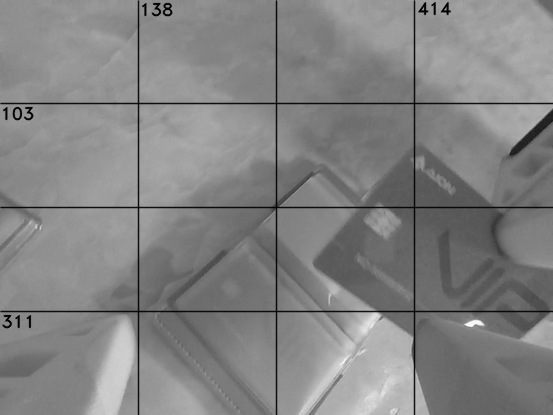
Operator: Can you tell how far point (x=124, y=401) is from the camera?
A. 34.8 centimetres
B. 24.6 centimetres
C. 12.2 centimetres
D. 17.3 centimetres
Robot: D. 17.3 centimetres
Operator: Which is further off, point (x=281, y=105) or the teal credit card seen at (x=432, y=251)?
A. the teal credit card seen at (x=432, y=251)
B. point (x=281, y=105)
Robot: B. point (x=281, y=105)
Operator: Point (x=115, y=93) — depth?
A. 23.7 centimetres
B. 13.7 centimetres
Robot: A. 23.7 centimetres
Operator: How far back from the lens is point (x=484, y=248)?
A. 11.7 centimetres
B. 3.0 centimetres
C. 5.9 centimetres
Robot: A. 11.7 centimetres
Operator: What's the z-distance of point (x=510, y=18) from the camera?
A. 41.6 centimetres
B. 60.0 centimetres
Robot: A. 41.6 centimetres
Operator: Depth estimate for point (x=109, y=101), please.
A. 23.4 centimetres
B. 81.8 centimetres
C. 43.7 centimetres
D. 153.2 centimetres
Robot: A. 23.4 centimetres
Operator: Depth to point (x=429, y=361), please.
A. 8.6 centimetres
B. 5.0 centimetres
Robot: A. 8.6 centimetres
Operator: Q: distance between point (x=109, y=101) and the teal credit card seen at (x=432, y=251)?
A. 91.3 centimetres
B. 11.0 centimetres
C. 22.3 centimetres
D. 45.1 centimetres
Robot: C. 22.3 centimetres
